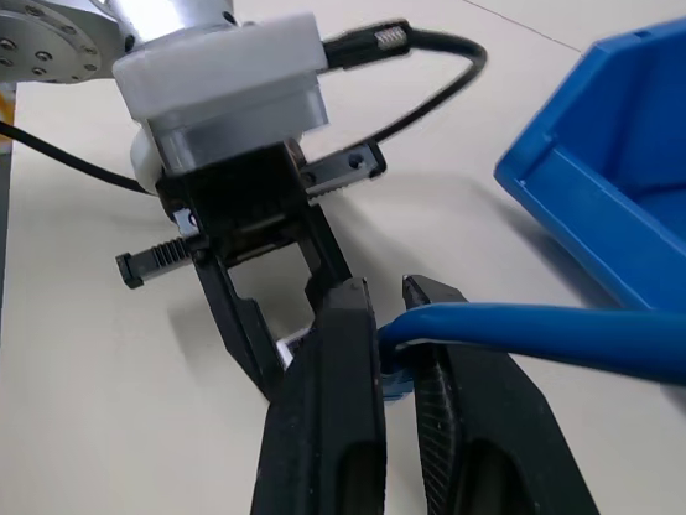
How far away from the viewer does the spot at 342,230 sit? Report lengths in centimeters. It's roughly 24.3 cm from the lens.
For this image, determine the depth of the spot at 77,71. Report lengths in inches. About 7.9 in from the camera.
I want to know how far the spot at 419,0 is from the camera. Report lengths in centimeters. 42.3 cm or so.
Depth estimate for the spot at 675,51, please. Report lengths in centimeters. Close to 18.4 cm.
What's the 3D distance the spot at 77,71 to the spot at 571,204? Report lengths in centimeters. Around 20.6 cm, point to point.
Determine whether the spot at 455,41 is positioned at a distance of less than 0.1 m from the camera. no
